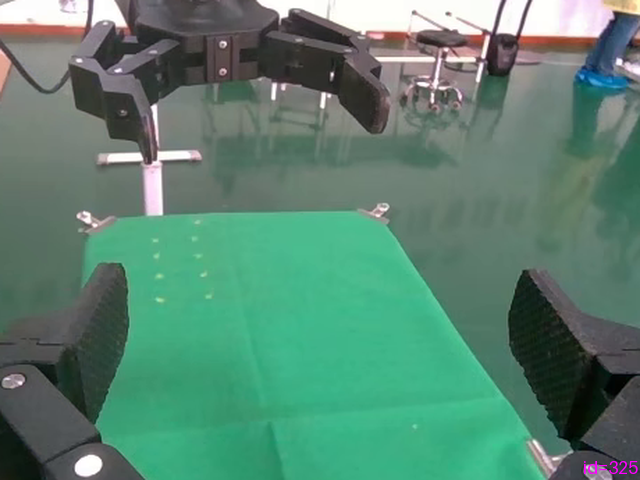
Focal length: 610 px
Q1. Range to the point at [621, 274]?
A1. Around 2.38 m

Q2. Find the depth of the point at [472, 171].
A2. Around 3.06 m

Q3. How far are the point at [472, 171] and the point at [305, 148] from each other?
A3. Around 0.86 m

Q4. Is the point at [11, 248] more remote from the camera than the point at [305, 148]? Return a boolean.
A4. False

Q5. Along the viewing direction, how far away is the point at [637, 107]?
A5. Around 3.94 m

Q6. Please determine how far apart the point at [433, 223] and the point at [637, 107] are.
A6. Around 2.15 m

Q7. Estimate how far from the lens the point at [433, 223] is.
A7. Around 2.63 m

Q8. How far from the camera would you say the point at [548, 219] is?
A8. Around 2.70 m

